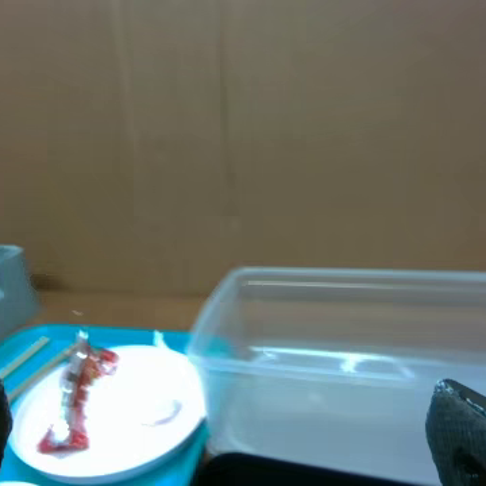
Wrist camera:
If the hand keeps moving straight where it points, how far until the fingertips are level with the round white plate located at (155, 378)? About 29.7cm.
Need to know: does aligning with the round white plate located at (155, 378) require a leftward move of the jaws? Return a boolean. true
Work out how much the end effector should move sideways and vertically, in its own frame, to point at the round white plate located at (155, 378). 6.7cm to the left, then 26.0cm down.
